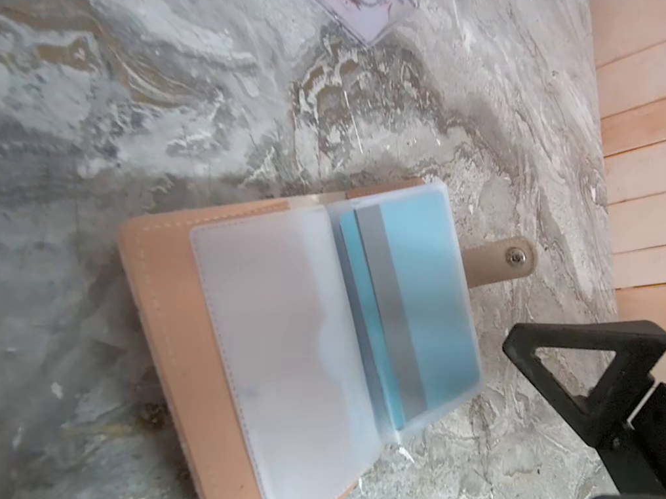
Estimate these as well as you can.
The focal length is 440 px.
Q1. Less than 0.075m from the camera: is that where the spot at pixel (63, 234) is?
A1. No.

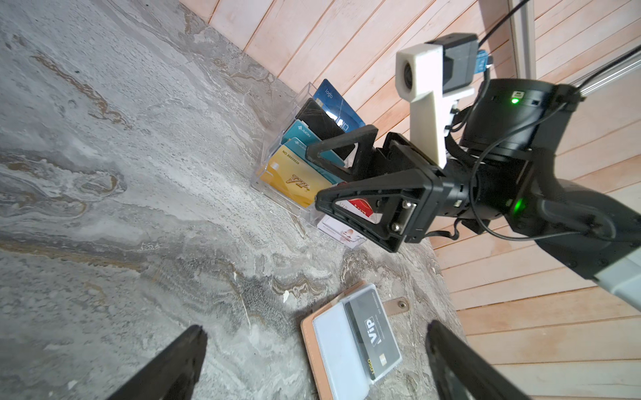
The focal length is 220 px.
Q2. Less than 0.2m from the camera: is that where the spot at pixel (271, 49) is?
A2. No.

